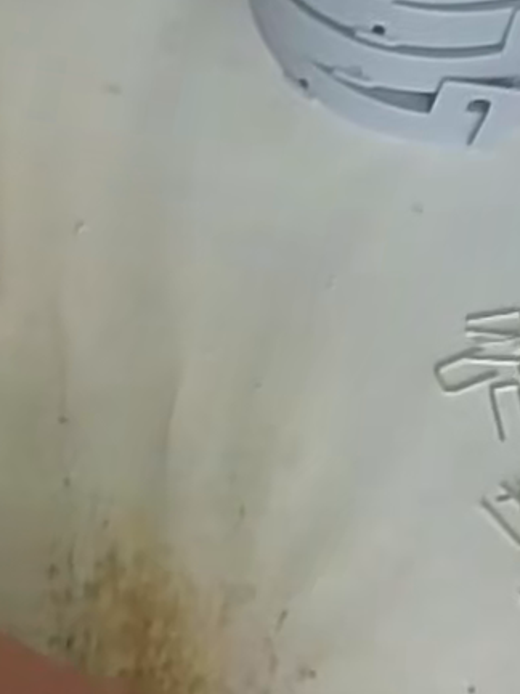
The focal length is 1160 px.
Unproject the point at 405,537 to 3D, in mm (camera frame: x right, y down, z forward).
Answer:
(36, 48, 295)

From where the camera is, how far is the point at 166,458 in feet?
0.968

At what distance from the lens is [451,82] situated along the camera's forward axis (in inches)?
12.51

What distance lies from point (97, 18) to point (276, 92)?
0.186 ft

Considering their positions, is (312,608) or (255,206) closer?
(312,608)

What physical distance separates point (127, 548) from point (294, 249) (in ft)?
0.310

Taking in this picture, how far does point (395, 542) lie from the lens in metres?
0.295

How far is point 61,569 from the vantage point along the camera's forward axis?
28.0cm

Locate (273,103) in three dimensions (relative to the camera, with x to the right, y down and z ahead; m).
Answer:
(0.003, -0.070, 0.341)

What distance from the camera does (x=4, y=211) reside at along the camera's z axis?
0.309m

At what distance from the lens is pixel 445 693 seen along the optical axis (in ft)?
0.928

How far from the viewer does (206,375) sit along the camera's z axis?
306 millimetres

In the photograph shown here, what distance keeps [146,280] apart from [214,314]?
0.020 m

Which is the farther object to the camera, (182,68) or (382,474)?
(182,68)

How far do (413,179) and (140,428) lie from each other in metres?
0.107

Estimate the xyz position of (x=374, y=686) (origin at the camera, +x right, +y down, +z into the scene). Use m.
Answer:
(0.027, 0.082, 0.281)

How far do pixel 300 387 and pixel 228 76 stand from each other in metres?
0.098

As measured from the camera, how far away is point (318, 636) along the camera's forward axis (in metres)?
0.283

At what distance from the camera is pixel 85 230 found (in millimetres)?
315

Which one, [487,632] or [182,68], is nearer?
[487,632]

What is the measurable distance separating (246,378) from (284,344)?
14mm
